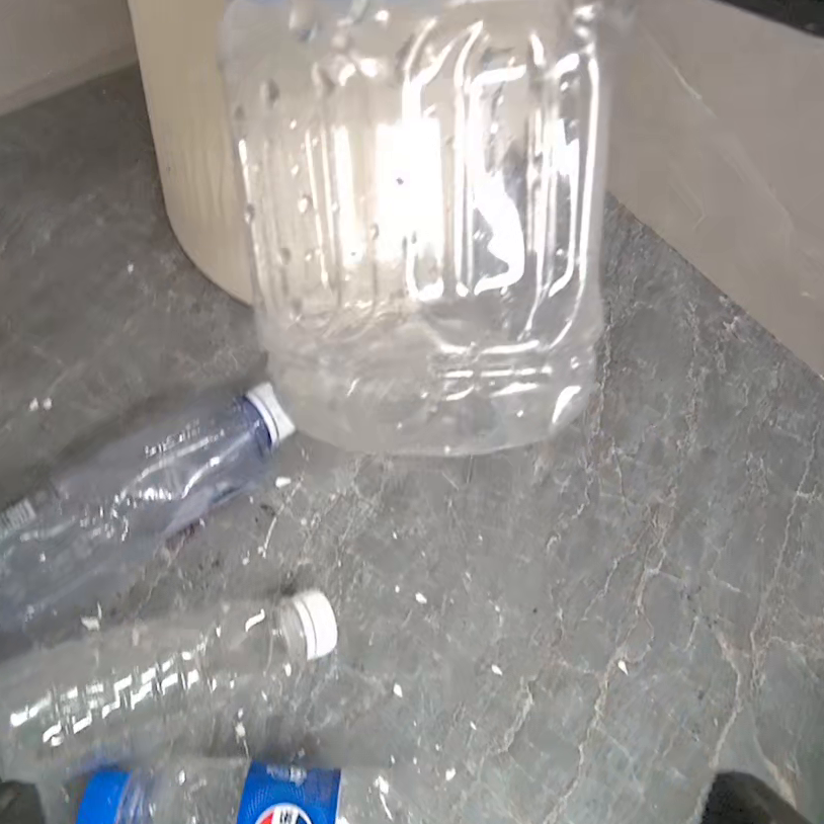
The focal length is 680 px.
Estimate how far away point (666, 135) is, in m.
0.595
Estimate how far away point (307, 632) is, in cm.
34.4
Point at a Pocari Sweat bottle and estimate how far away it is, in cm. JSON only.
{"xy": [427, 17], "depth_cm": 9.0}
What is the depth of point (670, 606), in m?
0.428
